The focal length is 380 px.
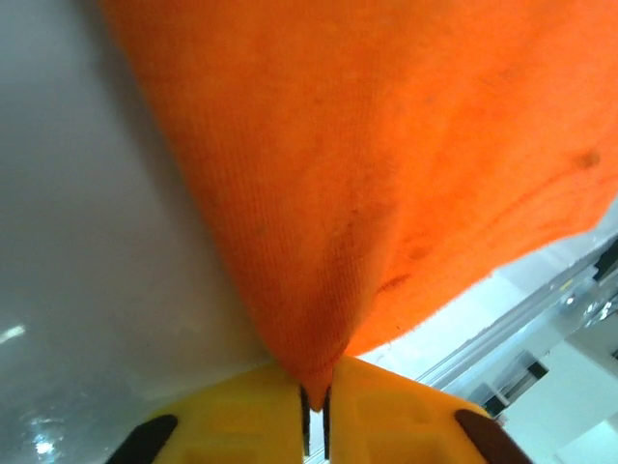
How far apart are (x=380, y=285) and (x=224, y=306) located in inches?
1.86

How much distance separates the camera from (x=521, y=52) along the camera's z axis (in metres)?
0.092

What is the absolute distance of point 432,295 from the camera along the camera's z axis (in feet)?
0.435

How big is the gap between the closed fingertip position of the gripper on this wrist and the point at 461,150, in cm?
6.8

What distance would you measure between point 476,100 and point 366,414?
0.076 metres

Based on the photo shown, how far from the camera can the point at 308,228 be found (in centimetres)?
7.7

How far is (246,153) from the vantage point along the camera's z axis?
0.200 feet

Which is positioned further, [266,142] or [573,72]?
[573,72]

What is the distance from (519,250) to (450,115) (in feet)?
0.326

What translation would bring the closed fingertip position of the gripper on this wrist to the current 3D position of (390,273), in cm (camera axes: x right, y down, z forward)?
(2.1, -2.3, 1.4)

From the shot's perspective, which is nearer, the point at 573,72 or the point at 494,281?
the point at 573,72

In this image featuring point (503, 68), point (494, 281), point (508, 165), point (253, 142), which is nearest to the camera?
point (253, 142)

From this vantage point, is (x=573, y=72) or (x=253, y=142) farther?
(x=573, y=72)

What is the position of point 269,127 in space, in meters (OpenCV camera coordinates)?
(-0.006, -0.017, 0.061)

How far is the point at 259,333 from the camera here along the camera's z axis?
0.084m

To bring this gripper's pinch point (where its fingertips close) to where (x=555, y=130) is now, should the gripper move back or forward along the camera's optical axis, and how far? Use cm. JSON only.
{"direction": "forward", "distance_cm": 2.9}

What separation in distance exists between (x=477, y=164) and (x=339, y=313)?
2.30 inches

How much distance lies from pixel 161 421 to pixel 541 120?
0.414ft

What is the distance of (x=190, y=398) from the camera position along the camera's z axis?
6.9 centimetres

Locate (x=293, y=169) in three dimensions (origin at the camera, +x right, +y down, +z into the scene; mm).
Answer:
(-3, -11, 68)

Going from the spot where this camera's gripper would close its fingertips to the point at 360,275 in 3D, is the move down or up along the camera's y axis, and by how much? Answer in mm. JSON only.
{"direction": "up", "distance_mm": 25}

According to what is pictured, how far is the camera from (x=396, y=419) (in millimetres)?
62

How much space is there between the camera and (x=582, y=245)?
0.757 ft

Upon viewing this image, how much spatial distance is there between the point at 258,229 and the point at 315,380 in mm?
38

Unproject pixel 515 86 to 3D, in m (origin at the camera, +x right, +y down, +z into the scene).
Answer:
(0.054, -0.038, 0.099)

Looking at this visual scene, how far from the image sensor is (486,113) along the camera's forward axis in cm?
9.8

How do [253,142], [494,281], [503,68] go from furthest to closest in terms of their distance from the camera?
[494,281] > [503,68] > [253,142]
